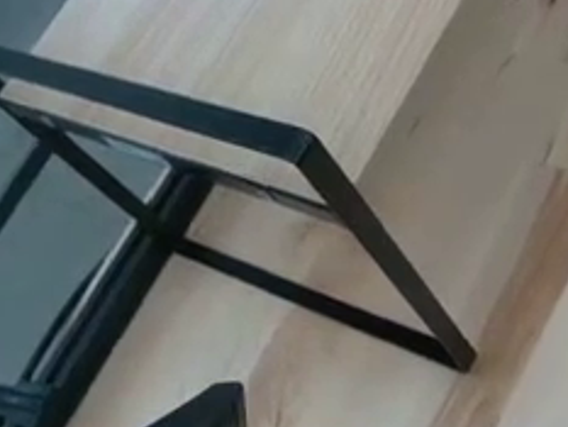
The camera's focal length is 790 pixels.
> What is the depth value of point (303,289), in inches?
16.6 inches
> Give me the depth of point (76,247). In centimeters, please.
188.7 centimeters
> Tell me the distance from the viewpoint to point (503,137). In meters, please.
0.415 meters
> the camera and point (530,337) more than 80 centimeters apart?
no
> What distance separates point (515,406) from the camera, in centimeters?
34.1 centimeters
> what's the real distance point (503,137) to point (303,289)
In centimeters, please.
13.3 centimeters
